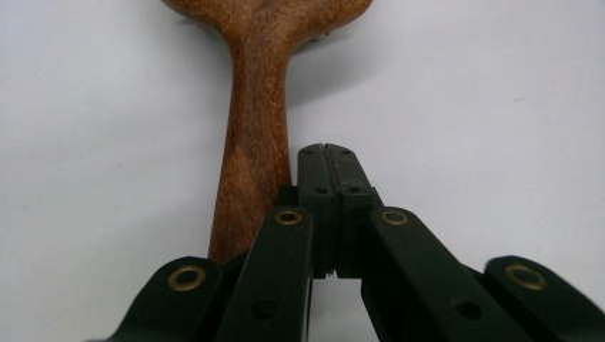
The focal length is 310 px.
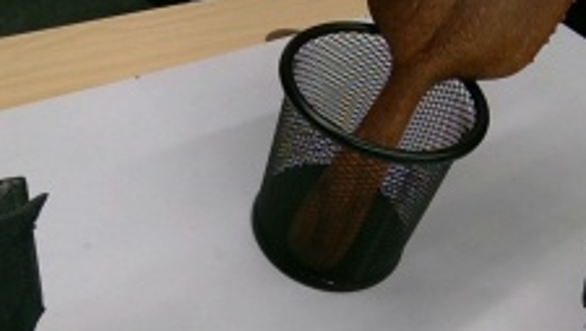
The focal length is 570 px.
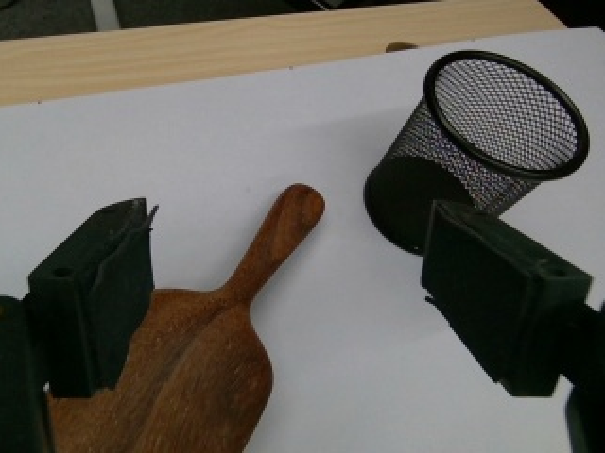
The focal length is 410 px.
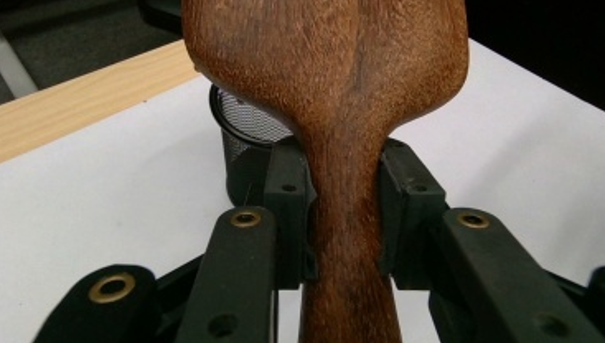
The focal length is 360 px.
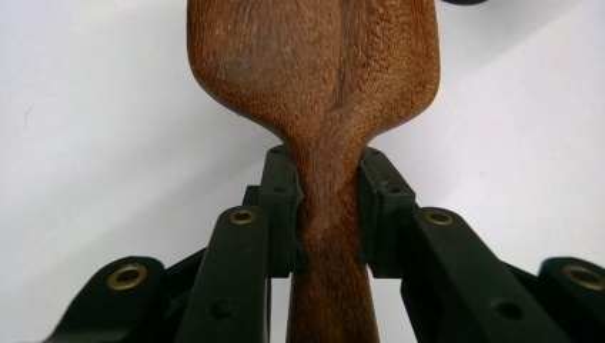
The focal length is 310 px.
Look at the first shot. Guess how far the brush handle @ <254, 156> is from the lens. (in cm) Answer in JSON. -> {"estimate_cm": 8.8}
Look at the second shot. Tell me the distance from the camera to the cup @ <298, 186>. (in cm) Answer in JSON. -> {"estimate_cm": 24.6}
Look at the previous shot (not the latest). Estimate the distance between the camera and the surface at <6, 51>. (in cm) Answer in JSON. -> {"estimate_cm": 127.5}
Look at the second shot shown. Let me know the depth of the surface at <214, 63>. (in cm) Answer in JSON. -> {"estimate_cm": 39.0}
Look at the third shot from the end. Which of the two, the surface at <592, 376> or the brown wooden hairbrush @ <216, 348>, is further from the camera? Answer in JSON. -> {"estimate": "brown wooden hairbrush @ <216, 348>"}
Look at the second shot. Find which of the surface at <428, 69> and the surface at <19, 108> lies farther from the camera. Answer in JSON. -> {"estimate": "surface at <19, 108>"}
